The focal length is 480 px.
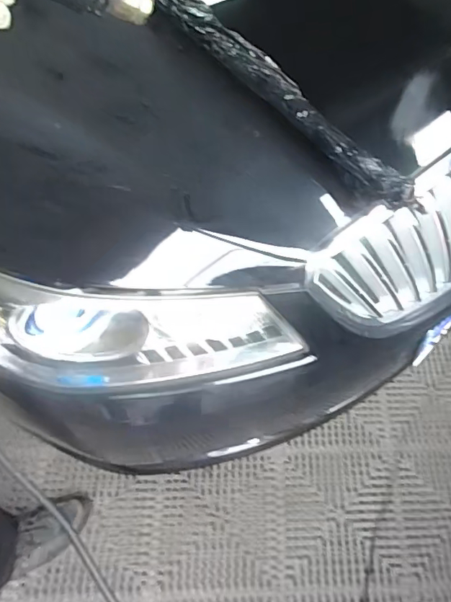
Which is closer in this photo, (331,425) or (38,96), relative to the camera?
(38,96)

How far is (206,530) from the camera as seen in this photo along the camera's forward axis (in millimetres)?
1200

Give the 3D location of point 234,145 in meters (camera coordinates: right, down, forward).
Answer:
(0.014, -0.212, 0.616)

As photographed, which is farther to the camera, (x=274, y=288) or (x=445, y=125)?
(x=445, y=125)

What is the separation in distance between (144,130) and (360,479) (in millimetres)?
989

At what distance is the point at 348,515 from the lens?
3.936ft

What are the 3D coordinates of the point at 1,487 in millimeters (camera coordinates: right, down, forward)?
(-477, 381, 1212)

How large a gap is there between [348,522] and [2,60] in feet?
3.754

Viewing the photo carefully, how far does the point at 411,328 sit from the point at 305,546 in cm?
62.4

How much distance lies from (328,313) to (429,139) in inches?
21.42

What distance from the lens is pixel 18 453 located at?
4.021ft

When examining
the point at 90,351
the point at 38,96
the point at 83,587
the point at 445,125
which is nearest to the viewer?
the point at 38,96

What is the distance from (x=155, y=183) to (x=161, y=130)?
2.90 inches

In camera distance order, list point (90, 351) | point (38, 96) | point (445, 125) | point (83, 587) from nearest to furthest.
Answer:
point (38, 96)
point (90, 351)
point (445, 125)
point (83, 587)

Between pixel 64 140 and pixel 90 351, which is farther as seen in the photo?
pixel 90 351

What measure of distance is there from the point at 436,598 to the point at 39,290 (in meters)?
1.071

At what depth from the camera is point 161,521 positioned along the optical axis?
1.211 metres

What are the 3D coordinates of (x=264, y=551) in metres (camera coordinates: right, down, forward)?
(0.097, 0.531, 1.183)

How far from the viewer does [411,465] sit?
123.5cm

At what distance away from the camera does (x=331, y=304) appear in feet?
2.333

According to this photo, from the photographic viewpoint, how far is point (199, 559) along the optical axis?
1181 mm

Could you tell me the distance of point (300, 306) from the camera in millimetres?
690

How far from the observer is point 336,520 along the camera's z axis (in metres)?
1.196
